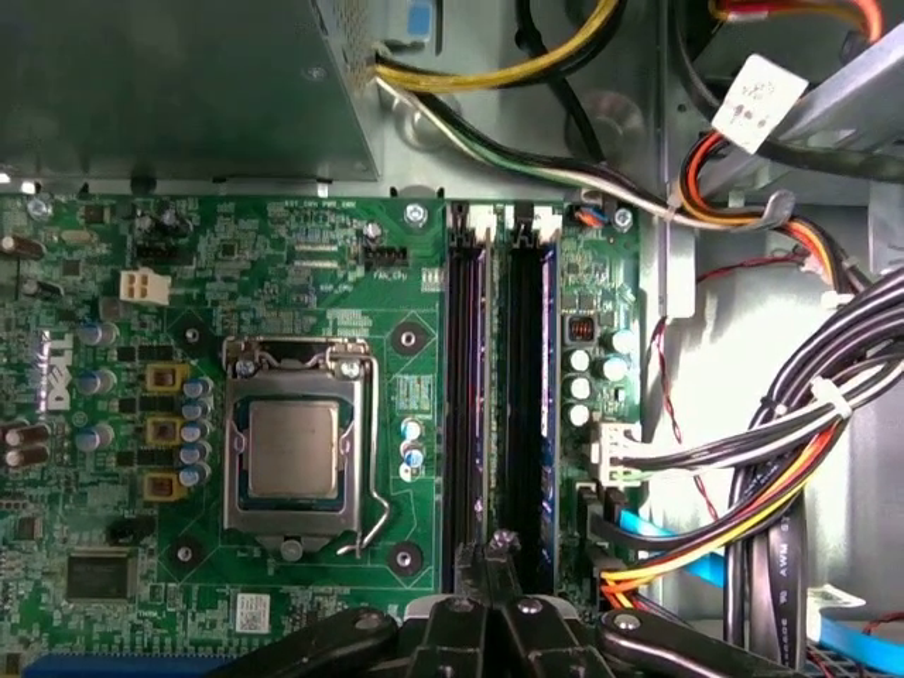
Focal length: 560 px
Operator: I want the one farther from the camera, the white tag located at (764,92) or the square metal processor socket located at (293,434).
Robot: square metal processor socket
